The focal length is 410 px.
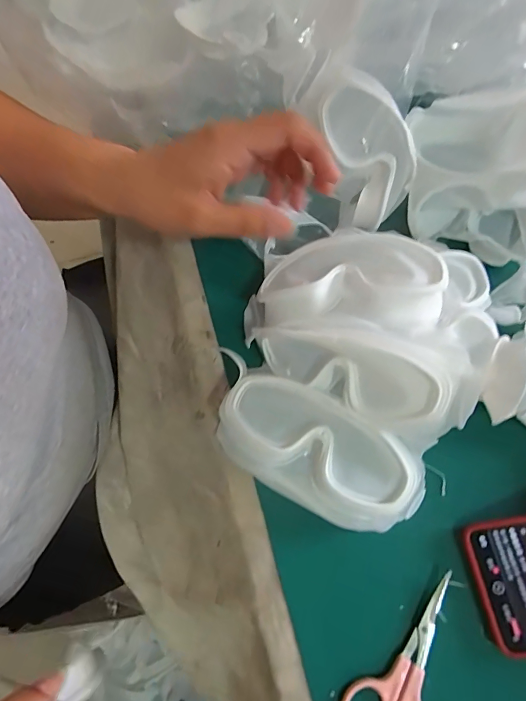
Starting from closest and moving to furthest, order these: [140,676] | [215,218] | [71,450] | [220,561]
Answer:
[215,218] < [220,561] < [71,450] < [140,676]

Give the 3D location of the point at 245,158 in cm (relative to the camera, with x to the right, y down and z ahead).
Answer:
(-1.0, -11.6, 24.6)

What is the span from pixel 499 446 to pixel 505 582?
0.09 m

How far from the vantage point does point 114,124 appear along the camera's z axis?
1.129 feet

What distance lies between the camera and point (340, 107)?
29.9cm

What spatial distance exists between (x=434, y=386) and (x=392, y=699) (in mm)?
193

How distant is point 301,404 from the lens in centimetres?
27.6

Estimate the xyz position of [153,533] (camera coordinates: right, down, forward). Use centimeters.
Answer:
(-9.9, 16.4, 36.4)

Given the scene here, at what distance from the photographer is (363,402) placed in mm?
263

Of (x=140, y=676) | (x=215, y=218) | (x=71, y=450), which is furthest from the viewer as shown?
(x=140, y=676)

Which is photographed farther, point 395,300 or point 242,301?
point 242,301

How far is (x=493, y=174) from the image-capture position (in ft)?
1.08

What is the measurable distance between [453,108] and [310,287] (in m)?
0.22

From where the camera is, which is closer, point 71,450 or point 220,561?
point 220,561

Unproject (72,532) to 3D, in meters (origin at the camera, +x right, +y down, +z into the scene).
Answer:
(-0.221, 0.210, 0.469)

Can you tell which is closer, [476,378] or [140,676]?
[476,378]

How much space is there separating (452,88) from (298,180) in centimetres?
16.9

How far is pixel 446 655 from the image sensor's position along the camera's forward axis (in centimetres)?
31.6

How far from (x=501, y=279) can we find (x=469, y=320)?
0.10 meters

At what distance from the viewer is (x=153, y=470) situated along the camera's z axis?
1.178 ft

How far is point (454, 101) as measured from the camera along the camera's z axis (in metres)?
0.34

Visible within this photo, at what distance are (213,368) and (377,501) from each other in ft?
0.51

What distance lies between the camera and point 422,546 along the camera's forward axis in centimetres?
28.1
